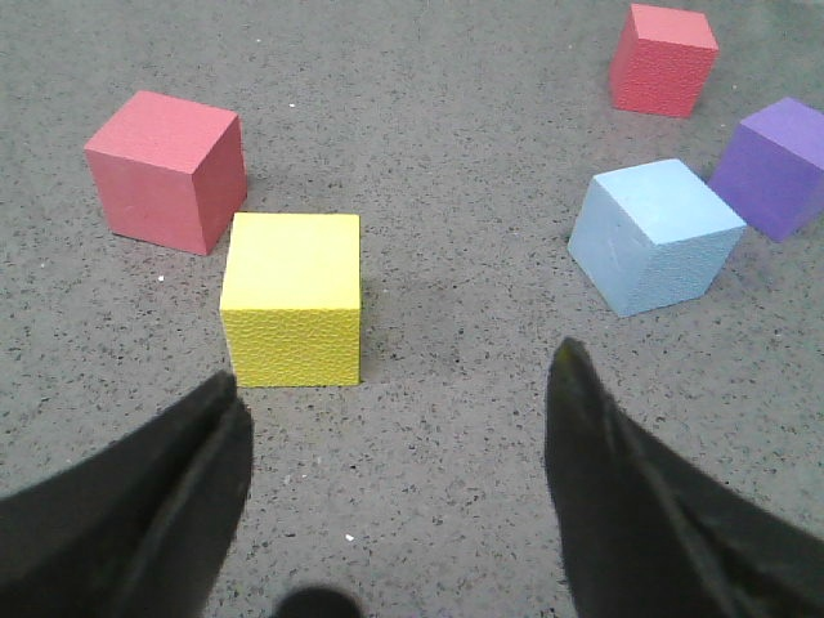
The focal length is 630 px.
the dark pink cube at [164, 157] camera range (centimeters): 33.1
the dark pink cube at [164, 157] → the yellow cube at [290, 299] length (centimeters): 12.0
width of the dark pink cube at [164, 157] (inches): 3.7
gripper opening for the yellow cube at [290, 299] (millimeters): 59
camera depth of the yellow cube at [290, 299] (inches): 10.7
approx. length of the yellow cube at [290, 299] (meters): 0.084
